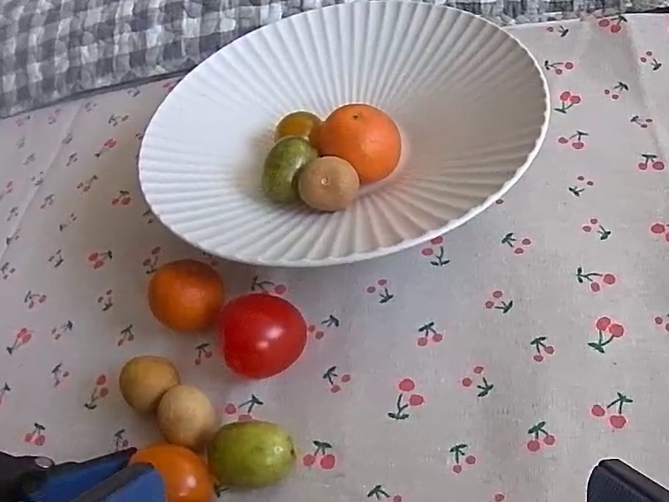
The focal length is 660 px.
<question>How far back from the lens is the white ribbed bowl?
A) 0.343 m
B) 1.243 m
C) 0.653 m</question>
<answer>A</answer>
<question>Estimate the green fruit near [251, 453]'s real width, not how big it looks in the image.
A) 0.035 m
B) 0.006 m
C) 0.020 m
D) 0.011 m</question>
<answer>A</answer>
<question>I'm wondering whether the red tomato near [261, 330] is less wide than 0.09 m.
A) Yes
B) No</question>
<answer>A</answer>
<question>How far would I have to move to get from the red tomato near [261, 330] to the green fruit near [251, 453] in a straight line?
A) 0.026 m
B) 0.055 m</question>
<answer>B</answer>
